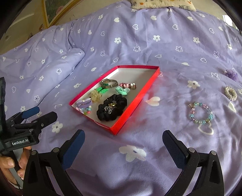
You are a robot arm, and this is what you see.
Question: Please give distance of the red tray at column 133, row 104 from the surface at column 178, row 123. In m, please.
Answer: 0.105 m

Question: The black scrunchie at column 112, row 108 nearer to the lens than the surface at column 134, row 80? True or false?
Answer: True

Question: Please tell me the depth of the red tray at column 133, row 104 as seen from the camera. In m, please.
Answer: 0.204 m

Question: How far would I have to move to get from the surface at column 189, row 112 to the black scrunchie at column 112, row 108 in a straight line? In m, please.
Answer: 0.178 m

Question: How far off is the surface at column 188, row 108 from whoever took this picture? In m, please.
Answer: 0.171 m

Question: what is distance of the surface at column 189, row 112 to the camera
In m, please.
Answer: 0.163 m

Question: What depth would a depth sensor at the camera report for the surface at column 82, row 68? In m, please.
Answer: 0.578 m

